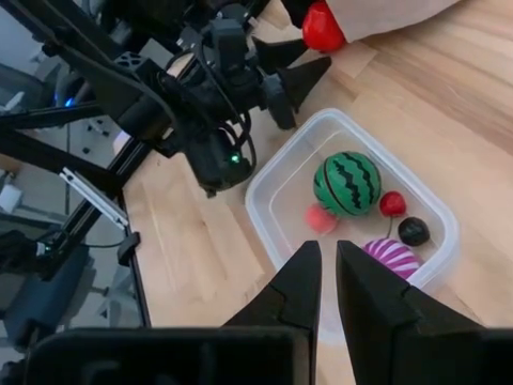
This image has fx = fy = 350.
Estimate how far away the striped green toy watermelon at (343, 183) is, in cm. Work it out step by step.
Physical size ≈ 5.6 cm
Opposite edges: (314, 183), (379, 183)
Size in pixels = 379 - 314 = 65 px
Depth = focal length × physical size / size in pixels = 350 × 5.6 / 65 = 30.2 cm
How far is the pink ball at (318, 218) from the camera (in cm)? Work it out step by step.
Physical size ≈ 3.2 cm
Opposite edges: (307, 210), (332, 229)
Size in pixels = √((332 - 307)² + (229 - 210)²) = 31 px
Depth = focal length × physical size / size in pixels = 350 × 3.2 / 31 = 36.1 cm
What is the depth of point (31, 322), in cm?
143.3
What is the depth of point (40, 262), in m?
0.712
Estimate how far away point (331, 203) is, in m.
0.303
